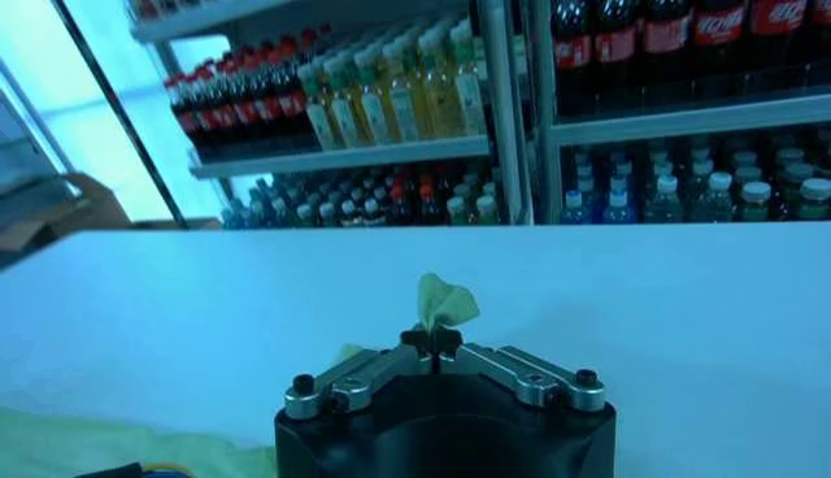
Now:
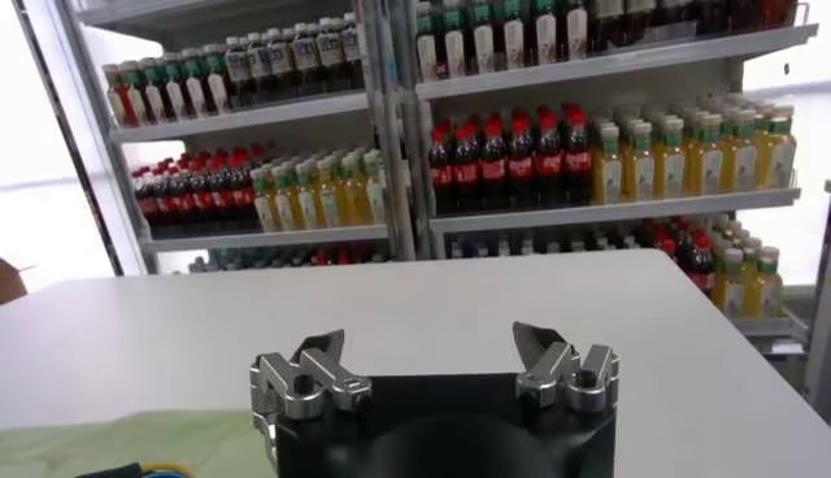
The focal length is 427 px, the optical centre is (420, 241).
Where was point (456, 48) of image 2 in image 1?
out of view
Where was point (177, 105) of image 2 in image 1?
out of view
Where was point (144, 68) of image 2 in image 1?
out of view
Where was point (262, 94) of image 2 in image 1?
out of view
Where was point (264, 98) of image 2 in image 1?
out of view
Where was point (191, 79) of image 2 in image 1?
out of view
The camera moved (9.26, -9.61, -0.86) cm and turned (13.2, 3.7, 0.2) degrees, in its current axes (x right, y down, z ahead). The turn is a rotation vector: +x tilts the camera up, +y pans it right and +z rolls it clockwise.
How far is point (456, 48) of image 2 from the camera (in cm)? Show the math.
Same point in image 1: out of view, so can't triangulate
Depth ≈ 102.7 cm
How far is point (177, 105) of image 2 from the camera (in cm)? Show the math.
Same point in image 1: out of view, so can't triangulate
Depth ≈ 117.4 cm
